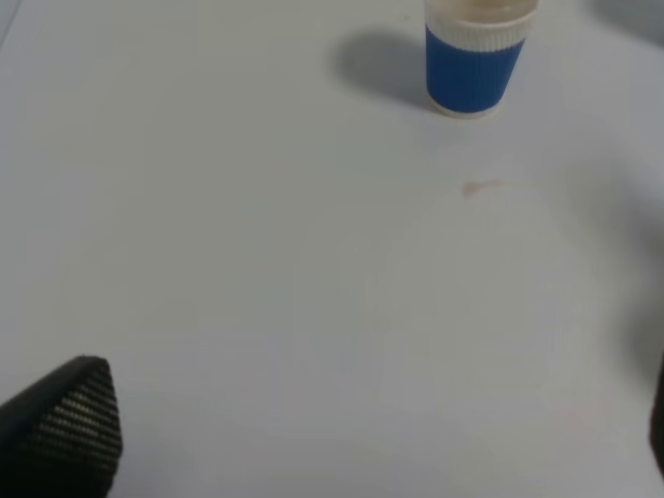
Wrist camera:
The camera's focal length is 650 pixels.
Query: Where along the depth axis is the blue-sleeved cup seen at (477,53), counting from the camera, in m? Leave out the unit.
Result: 0.419
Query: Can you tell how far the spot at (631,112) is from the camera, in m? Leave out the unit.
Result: 0.478
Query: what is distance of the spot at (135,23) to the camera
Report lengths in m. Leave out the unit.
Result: 0.567
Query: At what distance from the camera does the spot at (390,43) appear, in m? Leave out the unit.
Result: 0.536
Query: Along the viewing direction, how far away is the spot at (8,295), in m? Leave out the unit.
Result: 0.407
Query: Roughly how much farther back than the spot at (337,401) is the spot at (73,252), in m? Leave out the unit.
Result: 0.071
